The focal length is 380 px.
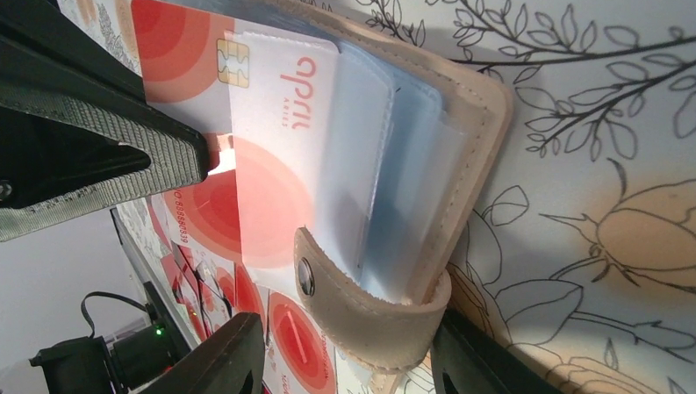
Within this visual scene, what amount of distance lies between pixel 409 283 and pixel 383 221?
0.052 feet

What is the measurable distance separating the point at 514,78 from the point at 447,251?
37mm

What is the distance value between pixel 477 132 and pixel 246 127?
0.062 meters

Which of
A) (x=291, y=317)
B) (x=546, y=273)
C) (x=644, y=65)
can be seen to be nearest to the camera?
(x=644, y=65)

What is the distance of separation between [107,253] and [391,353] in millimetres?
776

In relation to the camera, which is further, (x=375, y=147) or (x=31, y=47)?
(x=31, y=47)

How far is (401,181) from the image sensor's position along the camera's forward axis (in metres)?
0.082

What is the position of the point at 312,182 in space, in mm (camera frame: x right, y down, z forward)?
(-10, -4, 103)

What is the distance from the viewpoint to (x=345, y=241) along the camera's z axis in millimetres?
100

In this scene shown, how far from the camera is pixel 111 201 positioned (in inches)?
4.64

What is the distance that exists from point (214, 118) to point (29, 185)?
6.8cm

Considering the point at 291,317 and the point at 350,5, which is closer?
the point at 350,5

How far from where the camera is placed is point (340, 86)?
8.7 centimetres

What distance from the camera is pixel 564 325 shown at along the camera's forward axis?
71 mm

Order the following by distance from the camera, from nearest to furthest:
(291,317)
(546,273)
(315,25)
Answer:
(546,273) < (315,25) < (291,317)

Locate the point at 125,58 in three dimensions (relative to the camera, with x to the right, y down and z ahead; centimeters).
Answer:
(-16.0, -9.9, 26.6)

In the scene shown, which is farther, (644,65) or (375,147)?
(375,147)

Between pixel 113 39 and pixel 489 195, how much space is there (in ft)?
1.014

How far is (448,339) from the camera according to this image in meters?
0.082

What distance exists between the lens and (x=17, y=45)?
0.329 ft

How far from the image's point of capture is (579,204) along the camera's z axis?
6.2cm

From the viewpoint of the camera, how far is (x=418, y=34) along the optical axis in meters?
0.076

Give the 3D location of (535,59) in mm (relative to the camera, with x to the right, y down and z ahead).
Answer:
(30, -22, 61)
